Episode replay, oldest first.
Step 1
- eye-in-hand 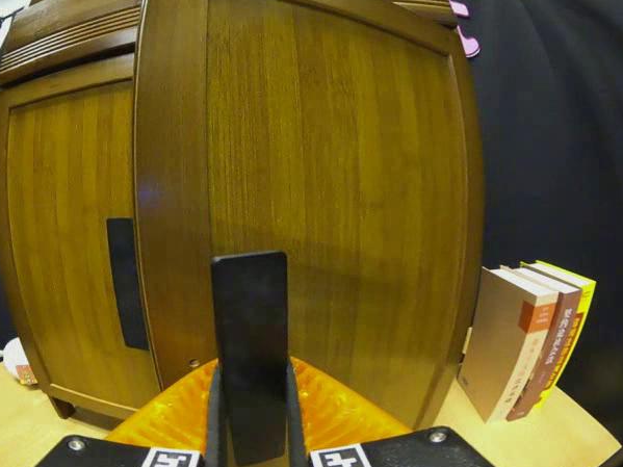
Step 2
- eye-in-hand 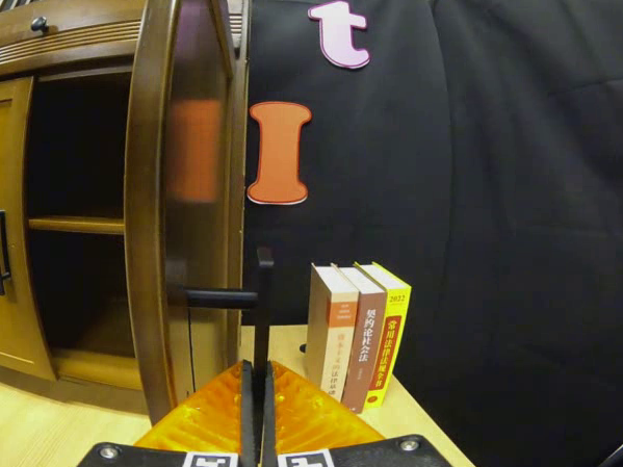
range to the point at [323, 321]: 543 mm
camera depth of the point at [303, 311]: 1046 mm
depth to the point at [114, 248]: 746 mm
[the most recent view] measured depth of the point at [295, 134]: 922 mm
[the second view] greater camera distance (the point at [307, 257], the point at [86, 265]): the point at [307, 257]
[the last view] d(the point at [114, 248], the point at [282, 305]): 541 mm
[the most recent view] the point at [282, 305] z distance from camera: 1031 mm
